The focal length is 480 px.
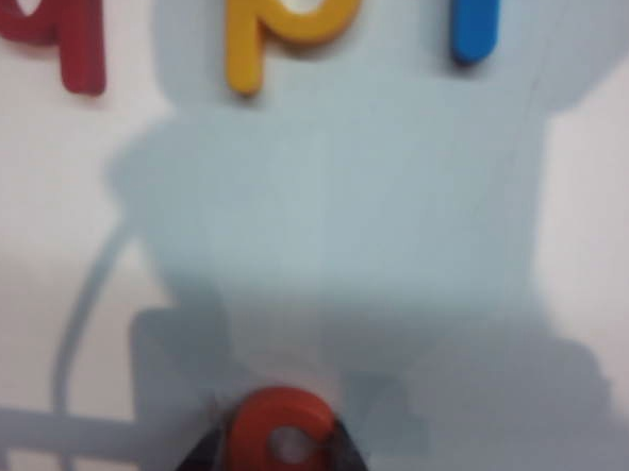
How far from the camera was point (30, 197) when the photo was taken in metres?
0.096

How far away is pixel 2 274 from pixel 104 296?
0.073ft

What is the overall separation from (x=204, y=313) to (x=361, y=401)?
0.035 m

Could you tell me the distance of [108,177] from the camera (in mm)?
92

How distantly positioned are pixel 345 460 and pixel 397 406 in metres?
0.017

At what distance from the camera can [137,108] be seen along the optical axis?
0.088 metres

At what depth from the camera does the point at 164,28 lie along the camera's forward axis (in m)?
0.084

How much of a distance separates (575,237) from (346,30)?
0.052 meters

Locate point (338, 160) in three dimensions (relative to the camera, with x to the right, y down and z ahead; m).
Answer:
(0.004, -0.013, 0.085)

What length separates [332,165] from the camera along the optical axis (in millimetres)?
85

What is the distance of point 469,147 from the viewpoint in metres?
0.081

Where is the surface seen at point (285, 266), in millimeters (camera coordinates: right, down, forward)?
(-5, 6, 91)

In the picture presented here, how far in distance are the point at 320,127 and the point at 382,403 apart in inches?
2.13

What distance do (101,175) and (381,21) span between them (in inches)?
2.26

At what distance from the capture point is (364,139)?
0.083 m

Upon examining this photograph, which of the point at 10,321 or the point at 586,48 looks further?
the point at 10,321

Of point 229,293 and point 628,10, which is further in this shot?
point 229,293

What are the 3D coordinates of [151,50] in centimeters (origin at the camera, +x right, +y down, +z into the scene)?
(-2.8, -3.2, 8.5)

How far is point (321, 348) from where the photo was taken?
0.307 feet

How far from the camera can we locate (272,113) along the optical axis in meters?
0.084
